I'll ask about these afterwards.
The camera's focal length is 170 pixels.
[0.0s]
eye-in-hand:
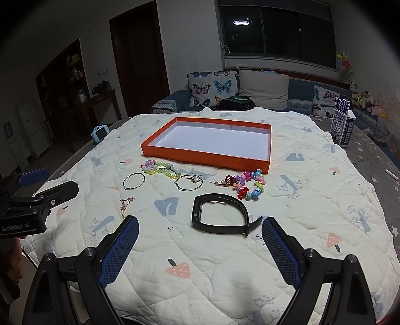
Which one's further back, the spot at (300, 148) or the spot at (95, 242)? spot at (300, 148)
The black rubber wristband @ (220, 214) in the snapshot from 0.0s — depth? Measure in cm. 23.1
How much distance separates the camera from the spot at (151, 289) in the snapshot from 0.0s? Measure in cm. 14.2
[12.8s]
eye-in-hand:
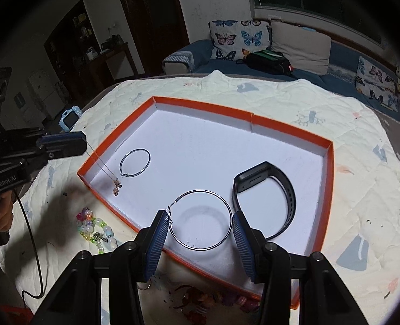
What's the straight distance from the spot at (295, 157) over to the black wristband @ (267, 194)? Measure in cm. 6.9
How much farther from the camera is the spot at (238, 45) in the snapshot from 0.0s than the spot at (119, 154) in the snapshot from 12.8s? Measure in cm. 193.6
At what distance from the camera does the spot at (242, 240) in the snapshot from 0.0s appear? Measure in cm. 19.0
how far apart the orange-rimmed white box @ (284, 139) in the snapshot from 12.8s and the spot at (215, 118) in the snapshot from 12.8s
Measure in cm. 10.5
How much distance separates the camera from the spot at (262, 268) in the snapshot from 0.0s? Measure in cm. 15.1
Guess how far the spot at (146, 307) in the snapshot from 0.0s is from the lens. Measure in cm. 12.3
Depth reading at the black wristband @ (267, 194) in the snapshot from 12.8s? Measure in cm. 16.3
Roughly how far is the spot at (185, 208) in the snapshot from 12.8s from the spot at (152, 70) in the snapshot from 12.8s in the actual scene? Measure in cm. 264.3
